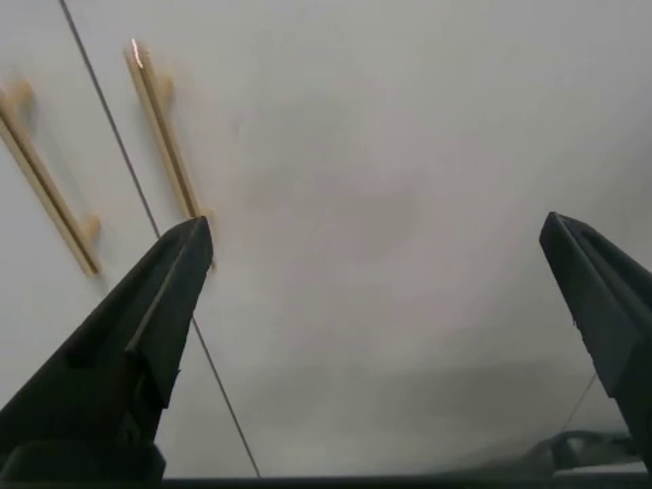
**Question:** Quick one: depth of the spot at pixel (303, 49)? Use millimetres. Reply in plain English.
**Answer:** Relative to the camera, the spot at pixel (303, 49) sits at a depth of 224mm.

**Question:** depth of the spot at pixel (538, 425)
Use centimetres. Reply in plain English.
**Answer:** Looking through the camera, the spot at pixel (538, 425) is about 54.5cm away.

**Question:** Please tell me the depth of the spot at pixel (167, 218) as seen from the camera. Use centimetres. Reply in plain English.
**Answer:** From the viewpoint of this photo, the spot at pixel (167, 218) is 29.4cm away.

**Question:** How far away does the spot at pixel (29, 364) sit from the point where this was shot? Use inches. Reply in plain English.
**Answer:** The spot at pixel (29, 364) has a depth from the camera of 15.6in.

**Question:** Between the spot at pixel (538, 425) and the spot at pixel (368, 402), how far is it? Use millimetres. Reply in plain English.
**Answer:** Measured point to point, the spot at pixel (368, 402) and the spot at pixel (538, 425) are 243mm apart.

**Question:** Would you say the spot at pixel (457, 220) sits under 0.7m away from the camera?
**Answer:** Yes

